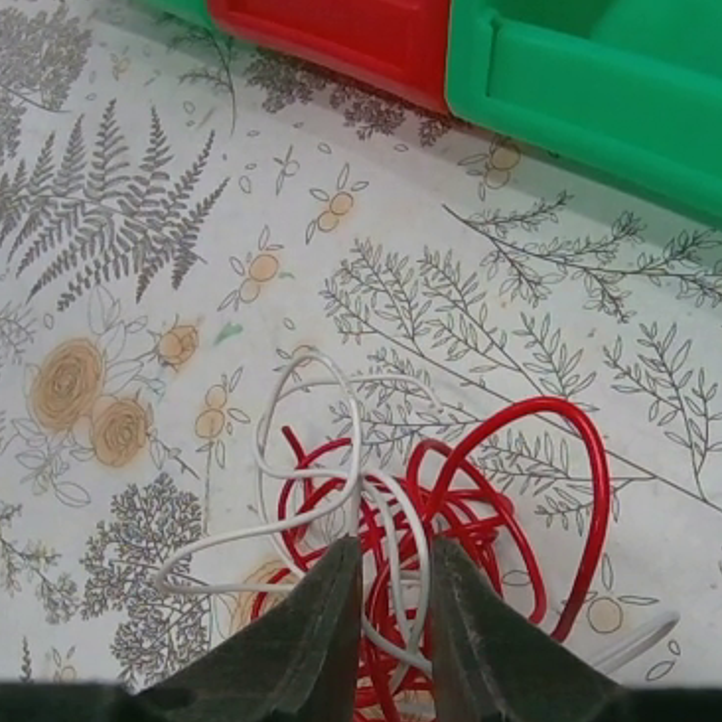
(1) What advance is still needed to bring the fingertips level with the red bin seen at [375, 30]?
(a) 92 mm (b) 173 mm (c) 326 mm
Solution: (b)
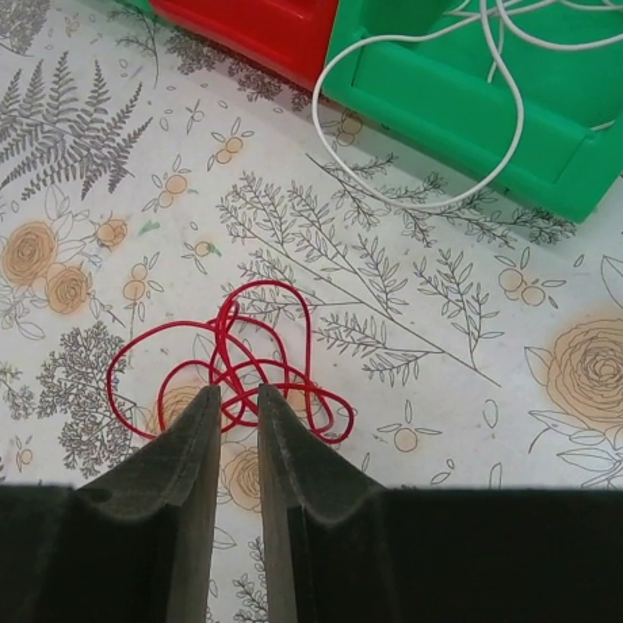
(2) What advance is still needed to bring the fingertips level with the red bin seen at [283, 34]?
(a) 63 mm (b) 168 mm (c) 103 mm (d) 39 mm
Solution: (b)
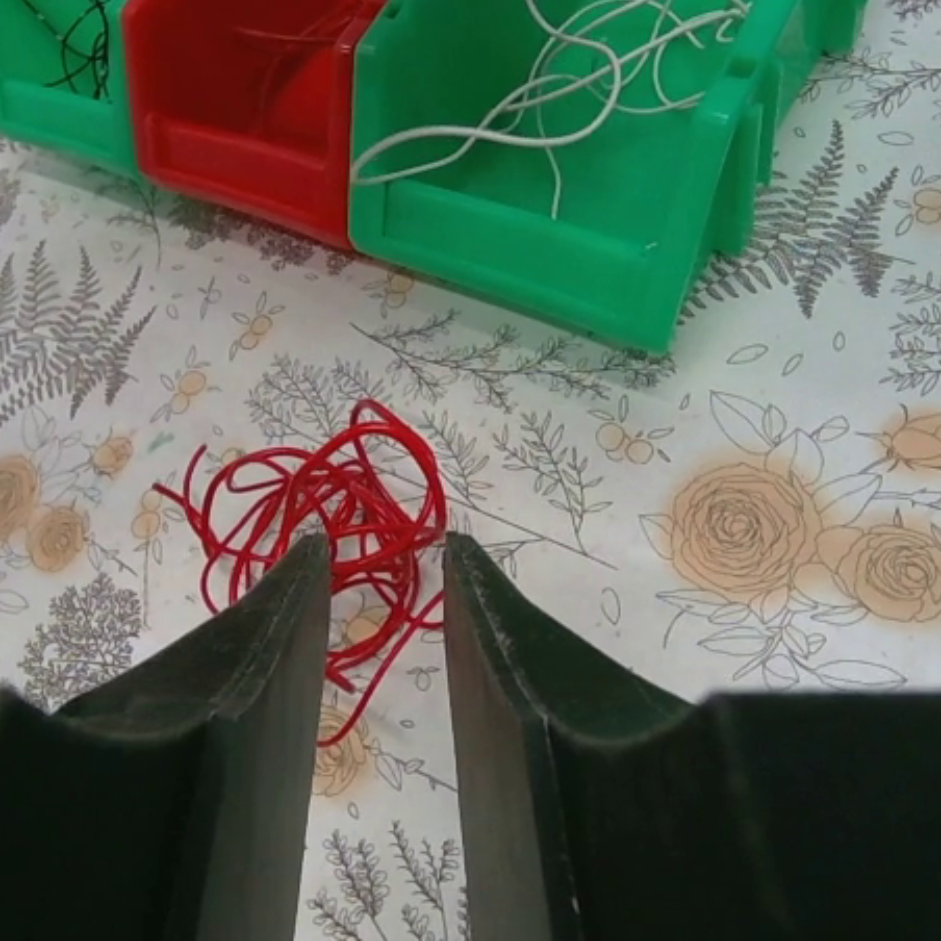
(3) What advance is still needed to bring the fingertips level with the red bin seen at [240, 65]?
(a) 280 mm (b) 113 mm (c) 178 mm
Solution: (a)
